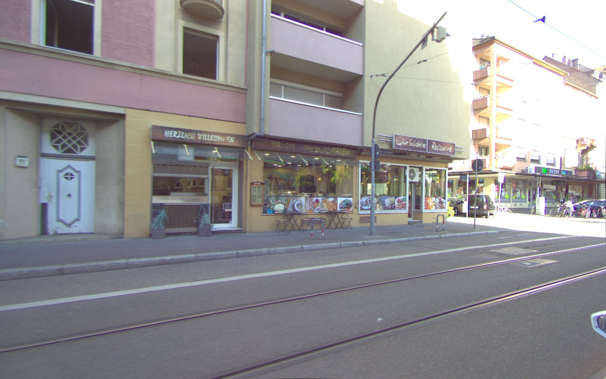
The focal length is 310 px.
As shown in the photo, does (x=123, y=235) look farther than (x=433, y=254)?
Yes

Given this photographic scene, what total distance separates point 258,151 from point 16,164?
6.71 meters

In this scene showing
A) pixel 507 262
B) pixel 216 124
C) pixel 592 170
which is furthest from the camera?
pixel 592 170

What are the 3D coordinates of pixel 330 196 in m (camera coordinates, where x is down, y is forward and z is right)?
(0.20, 12.95, 1.04)

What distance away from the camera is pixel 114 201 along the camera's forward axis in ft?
30.4

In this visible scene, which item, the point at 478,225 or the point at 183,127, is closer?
the point at 183,127

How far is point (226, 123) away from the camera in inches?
421

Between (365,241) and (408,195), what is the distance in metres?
7.03

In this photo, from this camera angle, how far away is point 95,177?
9.31 meters

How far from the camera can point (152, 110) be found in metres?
9.51

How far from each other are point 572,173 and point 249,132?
4569 centimetres

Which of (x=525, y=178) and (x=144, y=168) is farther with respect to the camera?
(x=525, y=178)

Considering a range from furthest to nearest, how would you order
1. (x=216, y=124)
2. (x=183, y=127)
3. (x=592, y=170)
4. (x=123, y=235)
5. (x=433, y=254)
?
1. (x=592, y=170)
2. (x=216, y=124)
3. (x=183, y=127)
4. (x=123, y=235)
5. (x=433, y=254)

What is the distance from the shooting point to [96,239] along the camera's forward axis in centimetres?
862

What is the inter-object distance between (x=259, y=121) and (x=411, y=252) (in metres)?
6.18

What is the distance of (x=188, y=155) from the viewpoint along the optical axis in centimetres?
1012

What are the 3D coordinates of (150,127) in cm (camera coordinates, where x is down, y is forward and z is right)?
(-184, 933, -466)

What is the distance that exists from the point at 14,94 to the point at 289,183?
11.8 metres

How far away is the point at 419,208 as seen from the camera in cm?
1597

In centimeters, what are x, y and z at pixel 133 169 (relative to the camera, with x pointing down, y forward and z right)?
(-63, 928, -513)

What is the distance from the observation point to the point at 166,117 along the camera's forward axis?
9725 millimetres

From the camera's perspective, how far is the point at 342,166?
14000 millimetres

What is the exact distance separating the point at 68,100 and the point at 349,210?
1027cm
